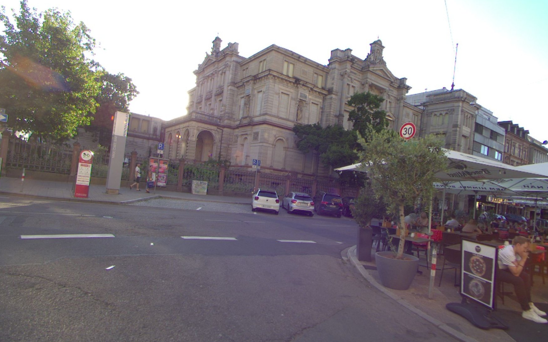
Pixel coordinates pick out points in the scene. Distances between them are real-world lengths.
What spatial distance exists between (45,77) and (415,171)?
979 inches

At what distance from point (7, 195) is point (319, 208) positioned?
691 inches

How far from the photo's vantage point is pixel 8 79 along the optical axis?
17.7m

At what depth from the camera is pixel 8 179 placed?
17.5 meters

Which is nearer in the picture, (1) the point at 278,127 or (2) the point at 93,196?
(2) the point at 93,196

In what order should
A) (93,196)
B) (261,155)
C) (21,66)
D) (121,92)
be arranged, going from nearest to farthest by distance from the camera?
(93,196) < (21,66) < (261,155) < (121,92)

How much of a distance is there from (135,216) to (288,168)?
1050 inches

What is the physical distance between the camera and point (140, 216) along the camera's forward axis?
36.3 feet

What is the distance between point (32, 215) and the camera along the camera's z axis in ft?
27.6

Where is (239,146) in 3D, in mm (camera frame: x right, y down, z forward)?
(-4307, -2975, 38704)

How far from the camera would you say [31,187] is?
16.2 metres

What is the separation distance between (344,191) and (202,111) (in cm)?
2373

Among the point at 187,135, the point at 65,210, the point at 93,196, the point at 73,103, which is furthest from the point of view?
the point at 187,135

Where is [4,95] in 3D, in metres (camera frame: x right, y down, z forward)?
(-15.09, -4.04, 17.36)

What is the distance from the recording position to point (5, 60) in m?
19.1

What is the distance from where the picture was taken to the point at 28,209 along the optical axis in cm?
935

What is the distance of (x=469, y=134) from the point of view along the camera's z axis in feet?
163

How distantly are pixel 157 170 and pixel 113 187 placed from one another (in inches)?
232

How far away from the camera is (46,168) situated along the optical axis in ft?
62.2

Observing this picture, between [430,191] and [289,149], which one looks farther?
[289,149]

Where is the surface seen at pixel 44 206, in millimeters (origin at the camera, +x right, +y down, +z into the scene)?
(-8098, 1203, 10844)

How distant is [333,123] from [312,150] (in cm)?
409
